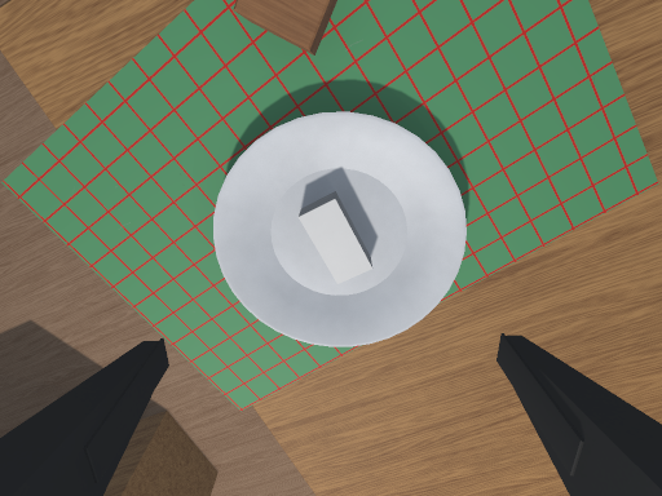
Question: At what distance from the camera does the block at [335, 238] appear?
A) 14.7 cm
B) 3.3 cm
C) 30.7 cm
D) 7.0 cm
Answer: C)

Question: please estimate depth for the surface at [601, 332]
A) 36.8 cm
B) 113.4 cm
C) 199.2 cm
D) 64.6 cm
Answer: A)

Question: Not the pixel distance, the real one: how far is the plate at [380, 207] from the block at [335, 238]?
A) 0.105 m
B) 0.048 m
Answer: B)

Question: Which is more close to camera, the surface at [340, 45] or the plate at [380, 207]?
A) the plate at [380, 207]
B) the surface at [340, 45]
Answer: B)

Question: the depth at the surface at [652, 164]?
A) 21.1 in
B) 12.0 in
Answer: B)

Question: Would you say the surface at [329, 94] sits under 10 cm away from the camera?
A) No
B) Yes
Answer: A)

